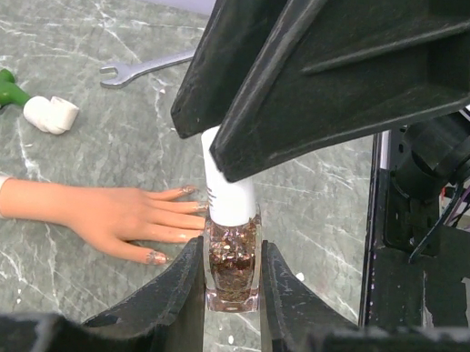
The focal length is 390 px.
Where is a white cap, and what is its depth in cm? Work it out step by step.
Position in the image: (52, 115)
Edges: (26, 101), (71, 124)
Apparent span = √((71 - 26)² + (124 - 101)²) = 51 px
Actual span ≈ 6.3 cm
Depth = focal length · actual span / apparent span = 390 · 6.3 / 51 = 48.2 cm
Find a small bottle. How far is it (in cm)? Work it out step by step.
Position in the image: (231, 232)
Edges: (206, 220), (259, 219)
Apparent span = √((259 - 206)² + (220 - 219)²) = 53 px
Actual span ≈ 1.8 cm
Depth = focal length · actual span / apparent span = 390 · 1.8 / 53 = 13.2 cm
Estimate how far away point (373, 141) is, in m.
0.573
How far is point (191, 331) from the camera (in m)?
0.095
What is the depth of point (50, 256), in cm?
43.8
